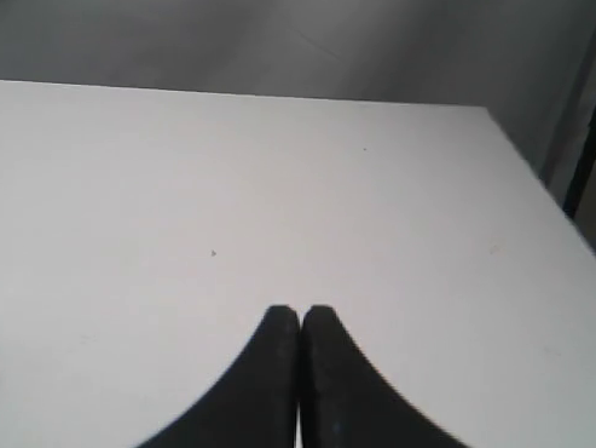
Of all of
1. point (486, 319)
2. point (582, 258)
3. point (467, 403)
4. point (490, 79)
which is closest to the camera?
point (467, 403)

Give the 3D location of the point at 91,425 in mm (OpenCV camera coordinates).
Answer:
(-100, 97, 291)

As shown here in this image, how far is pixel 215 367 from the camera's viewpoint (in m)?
0.326

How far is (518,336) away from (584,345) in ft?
0.129

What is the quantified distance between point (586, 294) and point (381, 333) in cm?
15.3

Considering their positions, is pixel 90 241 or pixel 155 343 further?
pixel 90 241

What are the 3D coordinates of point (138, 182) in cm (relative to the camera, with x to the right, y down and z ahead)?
(-12.7, -3.3, 47.4)

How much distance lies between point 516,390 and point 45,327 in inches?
10.46

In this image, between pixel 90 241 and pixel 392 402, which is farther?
pixel 90 241

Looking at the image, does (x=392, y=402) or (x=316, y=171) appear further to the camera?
(x=316, y=171)

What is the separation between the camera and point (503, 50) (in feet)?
2.745

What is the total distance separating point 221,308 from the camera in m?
0.364

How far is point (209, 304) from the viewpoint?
0.366 metres

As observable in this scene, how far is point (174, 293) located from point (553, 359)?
23.0cm

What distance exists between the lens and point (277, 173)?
0.504 meters

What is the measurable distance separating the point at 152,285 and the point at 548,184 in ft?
2.546

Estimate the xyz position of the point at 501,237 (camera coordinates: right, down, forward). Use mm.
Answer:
(154, 10, 454)

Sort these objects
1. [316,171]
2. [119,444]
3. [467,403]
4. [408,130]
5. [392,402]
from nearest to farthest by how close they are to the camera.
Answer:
[392,402] < [119,444] < [467,403] < [316,171] < [408,130]

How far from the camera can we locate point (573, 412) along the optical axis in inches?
12.77

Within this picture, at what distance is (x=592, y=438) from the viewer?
0.312m

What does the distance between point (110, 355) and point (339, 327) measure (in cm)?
25.3

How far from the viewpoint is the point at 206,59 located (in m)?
0.828

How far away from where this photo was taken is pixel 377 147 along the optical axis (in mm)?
562
